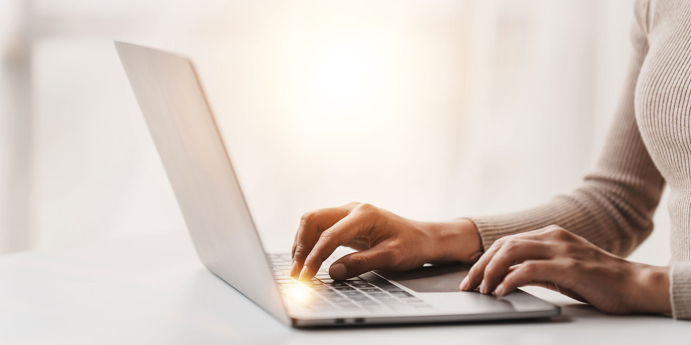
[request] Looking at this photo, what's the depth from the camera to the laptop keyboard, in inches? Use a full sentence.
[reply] Along the camera's viewing axis, the laptop keyboard is 20.5 inches out.
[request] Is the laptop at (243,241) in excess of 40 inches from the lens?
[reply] no
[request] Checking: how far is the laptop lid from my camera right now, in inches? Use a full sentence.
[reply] Along the camera's viewing axis, the laptop lid is 19.2 inches out.
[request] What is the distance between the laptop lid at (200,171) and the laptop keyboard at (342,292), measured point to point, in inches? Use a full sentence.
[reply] In the real scene, the laptop lid at (200,171) and the laptop keyboard at (342,292) are separated by 5.6 inches, point to point.
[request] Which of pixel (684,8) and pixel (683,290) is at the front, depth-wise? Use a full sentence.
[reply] Comparing pixel (684,8) with pixel (683,290), the nearer to the camera is pixel (683,290).
